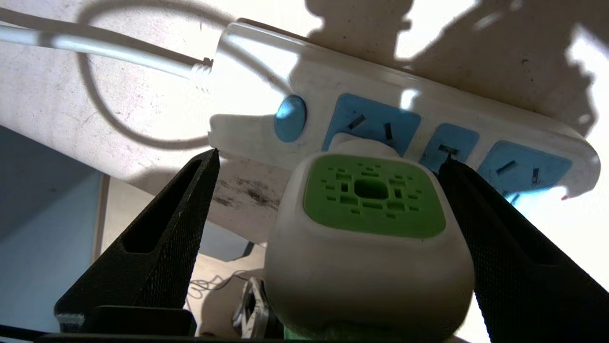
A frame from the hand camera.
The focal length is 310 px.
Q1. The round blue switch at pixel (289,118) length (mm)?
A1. 20 mm

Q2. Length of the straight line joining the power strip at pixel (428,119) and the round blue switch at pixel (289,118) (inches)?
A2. 2.3 in

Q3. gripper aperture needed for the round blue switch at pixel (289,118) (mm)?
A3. 13 mm

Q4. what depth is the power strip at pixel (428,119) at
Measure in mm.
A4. 126 mm

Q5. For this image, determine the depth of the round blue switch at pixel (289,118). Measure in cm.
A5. 13.1 cm

